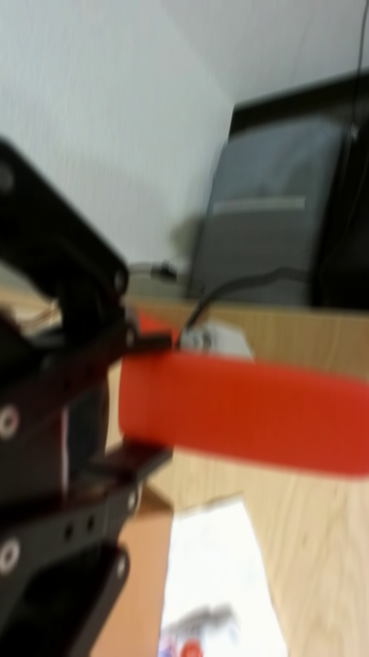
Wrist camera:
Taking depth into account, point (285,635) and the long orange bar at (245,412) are 21.1 centimetres apart.
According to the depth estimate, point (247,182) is 98.2 centimetres from the camera.
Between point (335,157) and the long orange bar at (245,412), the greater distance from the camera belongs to point (335,157).
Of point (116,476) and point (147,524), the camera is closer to point (116,476).
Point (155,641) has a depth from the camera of 30.1 centimetres.
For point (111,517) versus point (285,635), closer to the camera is point (111,517).
